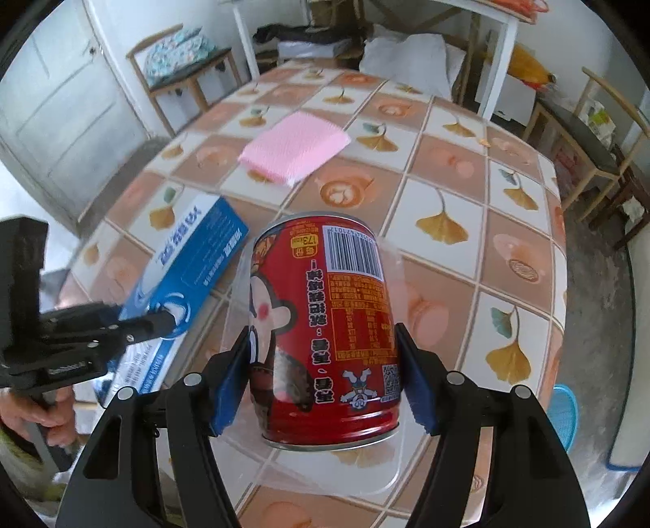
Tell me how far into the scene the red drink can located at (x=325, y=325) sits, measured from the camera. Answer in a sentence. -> I'd say 79 mm.
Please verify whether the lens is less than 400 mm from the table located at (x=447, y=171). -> Yes.
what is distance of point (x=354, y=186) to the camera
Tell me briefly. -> About 244 mm from the camera.
